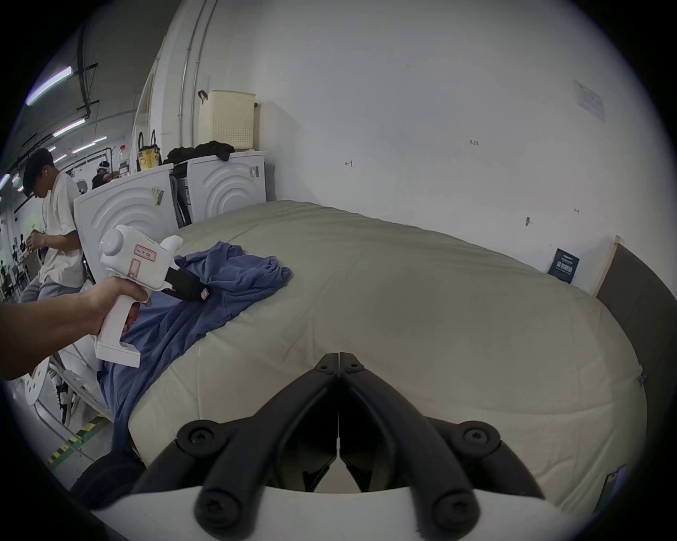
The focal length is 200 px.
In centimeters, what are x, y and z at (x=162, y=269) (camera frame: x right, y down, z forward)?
(-25.7, -0.1, 21.6)

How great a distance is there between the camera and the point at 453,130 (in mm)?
667

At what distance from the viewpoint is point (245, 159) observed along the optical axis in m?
1.05

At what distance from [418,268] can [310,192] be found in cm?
96.7

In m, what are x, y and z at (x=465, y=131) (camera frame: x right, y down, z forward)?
(0.572, -0.631, 0.637)

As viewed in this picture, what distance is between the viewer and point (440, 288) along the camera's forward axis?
453mm

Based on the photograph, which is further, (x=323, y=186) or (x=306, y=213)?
(x=323, y=186)

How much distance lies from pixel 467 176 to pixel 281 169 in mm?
1184

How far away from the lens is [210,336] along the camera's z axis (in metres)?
0.30

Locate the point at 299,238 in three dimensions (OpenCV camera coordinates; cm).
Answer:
(-13.7, -11.3, 67.8)

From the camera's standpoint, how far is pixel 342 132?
0.95 metres

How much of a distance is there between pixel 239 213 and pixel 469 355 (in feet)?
3.56

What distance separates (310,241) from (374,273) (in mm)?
264

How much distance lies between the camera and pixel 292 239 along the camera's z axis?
0.66 metres

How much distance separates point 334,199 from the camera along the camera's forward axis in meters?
1.17

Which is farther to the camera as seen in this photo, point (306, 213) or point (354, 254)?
point (306, 213)

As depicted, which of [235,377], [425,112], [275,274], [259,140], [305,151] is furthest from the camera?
[259,140]

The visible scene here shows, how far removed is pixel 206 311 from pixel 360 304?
307mm

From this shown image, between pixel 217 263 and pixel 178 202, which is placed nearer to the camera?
pixel 217 263

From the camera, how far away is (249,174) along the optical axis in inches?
43.90

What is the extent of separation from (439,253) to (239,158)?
120.1cm

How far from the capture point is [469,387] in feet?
0.75

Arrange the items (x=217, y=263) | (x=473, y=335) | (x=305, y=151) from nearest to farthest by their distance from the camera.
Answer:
(x=473, y=335) < (x=217, y=263) < (x=305, y=151)
